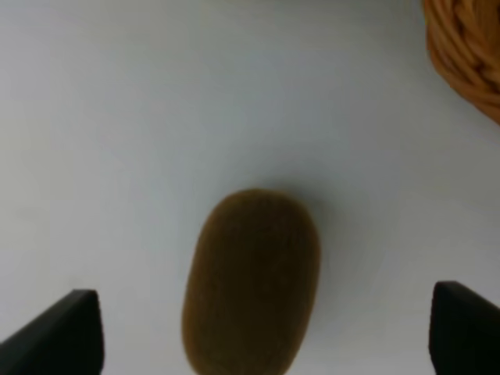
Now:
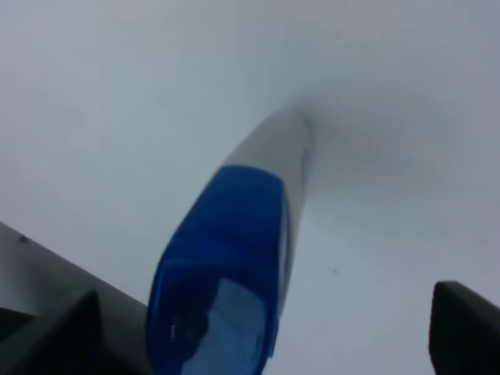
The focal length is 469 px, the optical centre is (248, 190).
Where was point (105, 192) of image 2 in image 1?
out of view
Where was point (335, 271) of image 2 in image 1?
out of view
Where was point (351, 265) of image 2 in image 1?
out of view
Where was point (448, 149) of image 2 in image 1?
out of view
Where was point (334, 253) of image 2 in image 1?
out of view
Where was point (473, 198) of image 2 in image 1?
out of view
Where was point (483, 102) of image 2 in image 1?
out of view
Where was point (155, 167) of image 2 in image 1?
out of view
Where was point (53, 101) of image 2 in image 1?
out of view
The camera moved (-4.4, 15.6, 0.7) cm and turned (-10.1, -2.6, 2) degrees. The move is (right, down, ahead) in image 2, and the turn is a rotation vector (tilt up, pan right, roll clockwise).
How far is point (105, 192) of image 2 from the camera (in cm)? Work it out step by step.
In image 1: out of view, so can't triangulate
Depth by eye ≈ 29.8 cm
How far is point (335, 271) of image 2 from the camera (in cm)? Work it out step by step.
In image 1: out of view, so can't triangulate
Depth by eye ≈ 29.6 cm
